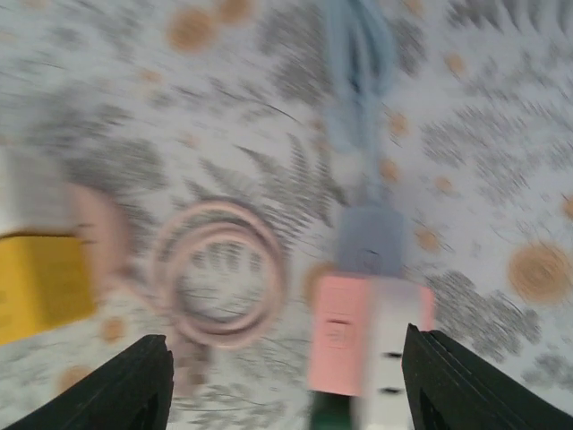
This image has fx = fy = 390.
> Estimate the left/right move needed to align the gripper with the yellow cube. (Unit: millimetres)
163 left
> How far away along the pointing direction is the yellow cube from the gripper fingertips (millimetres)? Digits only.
108
